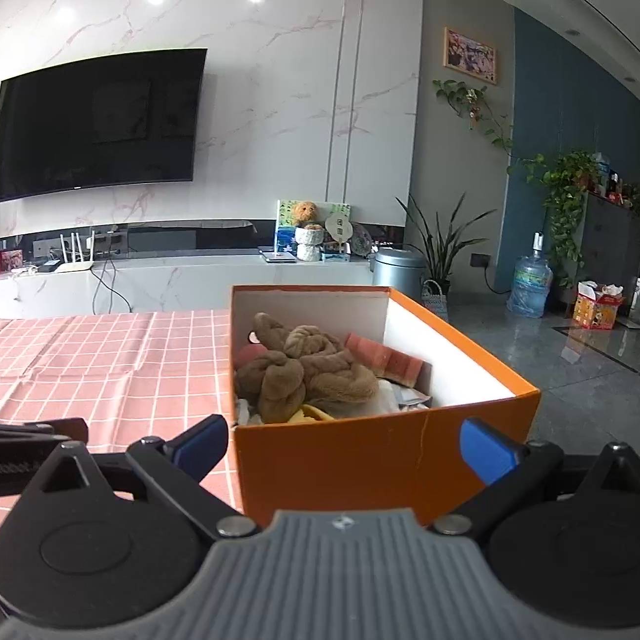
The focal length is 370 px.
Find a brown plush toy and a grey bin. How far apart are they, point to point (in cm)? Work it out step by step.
Brown plush toy: pixel (306, 363), depth ≈ 32.0 cm
Grey bin: pixel (396, 267), depth ≈ 161.9 cm
Gap in the image plane ≈ 40.6 cm
Depth gap = 161.9 − 32.0 = 129.9 cm
Total distance = √(gap in the image plane² + depth gap²) = √(40.6² + 129.9²) = 136.1 cm
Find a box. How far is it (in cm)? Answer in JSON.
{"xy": [399, 459], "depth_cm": 21.5}
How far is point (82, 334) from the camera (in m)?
0.52
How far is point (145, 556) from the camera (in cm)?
4.6
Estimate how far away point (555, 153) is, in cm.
219.2
